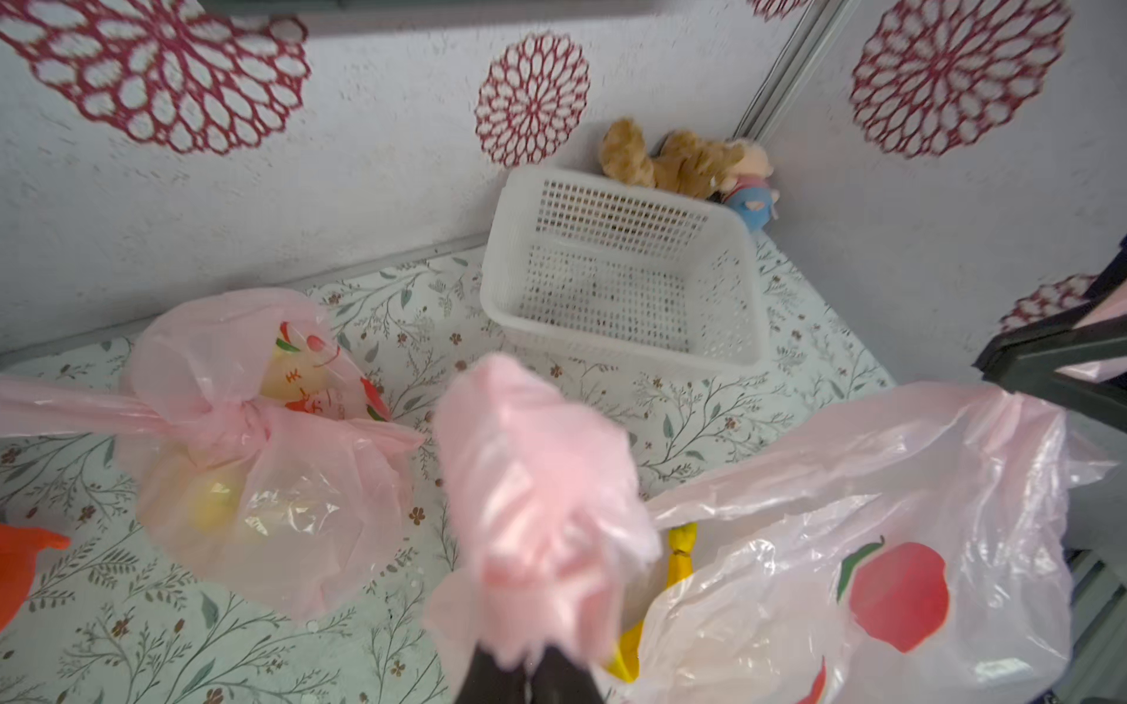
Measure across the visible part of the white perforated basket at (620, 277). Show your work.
Physical size ≈ 35.0 cm
Edge pixels: (487, 245), (762, 304)
Size in the image = √((762 − 487)² + (304 − 245)²) = 281 px
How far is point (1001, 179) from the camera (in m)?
0.494
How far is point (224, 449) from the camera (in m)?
0.304
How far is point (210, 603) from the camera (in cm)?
36.8
